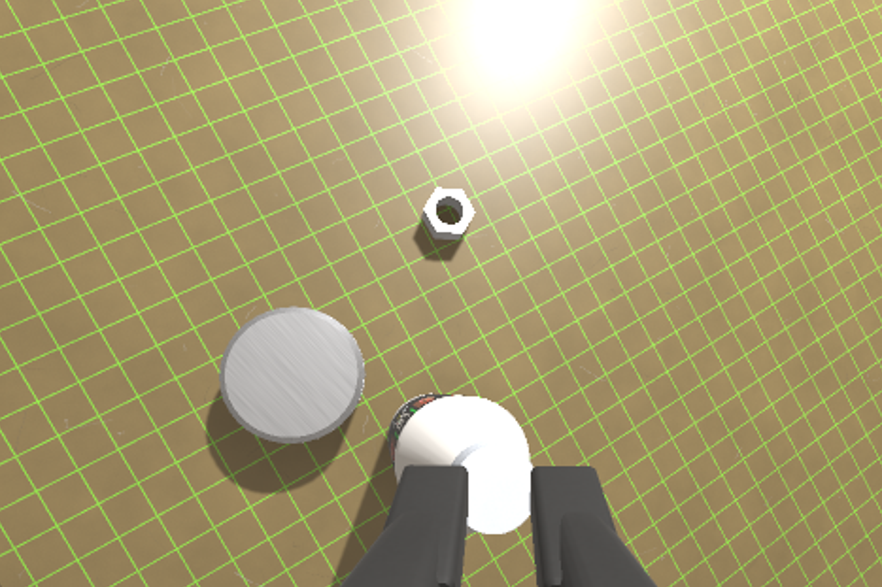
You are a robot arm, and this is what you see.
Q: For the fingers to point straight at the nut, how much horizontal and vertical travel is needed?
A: 3.8 cm to the left and 3.5 cm up in the gripper frame.
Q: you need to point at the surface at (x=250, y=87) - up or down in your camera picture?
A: In the picture, up.
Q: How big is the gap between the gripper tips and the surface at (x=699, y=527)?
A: About 37.8 cm.
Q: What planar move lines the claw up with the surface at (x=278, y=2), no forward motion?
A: The move is 16.0 cm to the left and 17.1 cm up.
